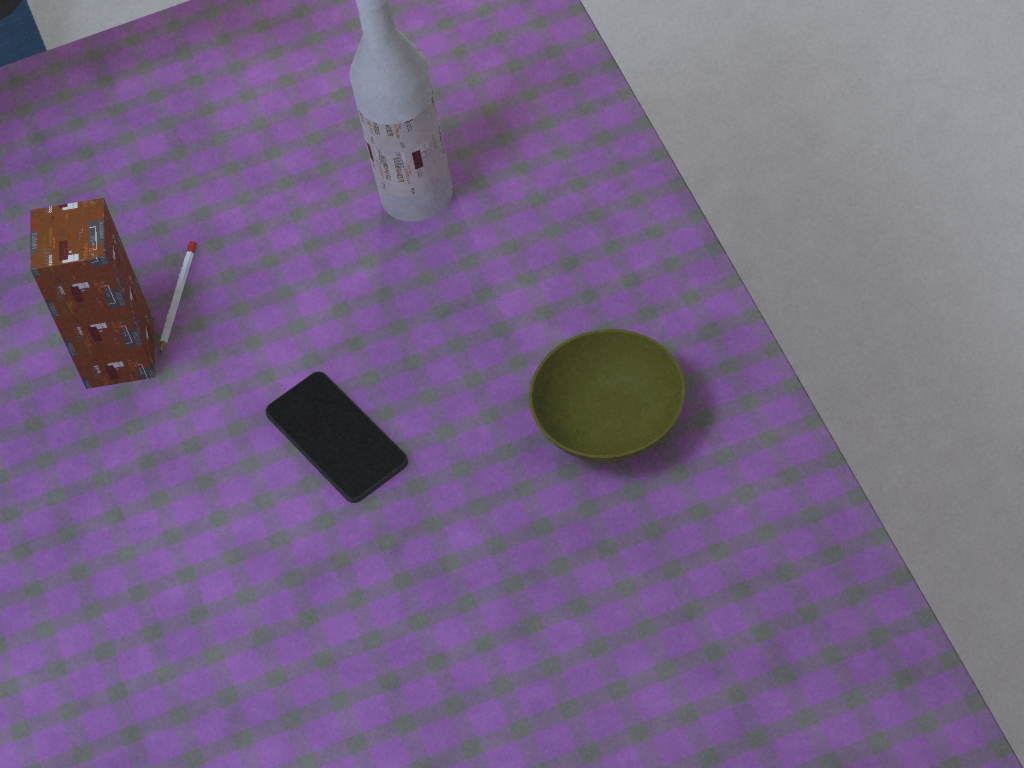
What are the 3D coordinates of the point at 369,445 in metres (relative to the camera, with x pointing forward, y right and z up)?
(2.163, -0.136, -0.059)

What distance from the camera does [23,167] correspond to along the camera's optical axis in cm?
243.1

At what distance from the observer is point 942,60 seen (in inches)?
139.28

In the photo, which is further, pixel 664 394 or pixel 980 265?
pixel 980 265

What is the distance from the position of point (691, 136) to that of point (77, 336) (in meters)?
1.53

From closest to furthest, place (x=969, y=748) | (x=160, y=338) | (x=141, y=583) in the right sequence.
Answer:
(x=969, y=748), (x=141, y=583), (x=160, y=338)

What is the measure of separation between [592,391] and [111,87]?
2.255 ft

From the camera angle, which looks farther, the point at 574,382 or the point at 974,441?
the point at 974,441

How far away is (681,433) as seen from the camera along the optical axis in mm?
2140

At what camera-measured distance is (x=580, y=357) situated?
7.127ft

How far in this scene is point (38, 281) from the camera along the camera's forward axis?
6.912ft

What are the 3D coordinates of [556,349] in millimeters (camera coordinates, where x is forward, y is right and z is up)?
(2156, 42, 33)

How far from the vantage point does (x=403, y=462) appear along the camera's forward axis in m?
2.15

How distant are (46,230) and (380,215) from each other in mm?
372

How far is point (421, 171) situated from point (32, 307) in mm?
425

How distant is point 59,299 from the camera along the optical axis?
2132mm

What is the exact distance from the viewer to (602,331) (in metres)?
2.16
